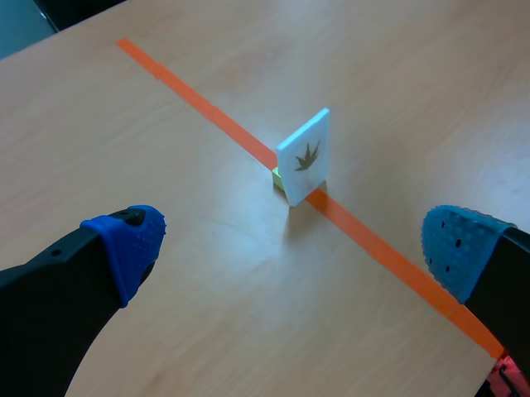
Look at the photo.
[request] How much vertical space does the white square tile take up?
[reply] ~3 in
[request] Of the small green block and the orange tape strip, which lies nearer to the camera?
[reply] the orange tape strip
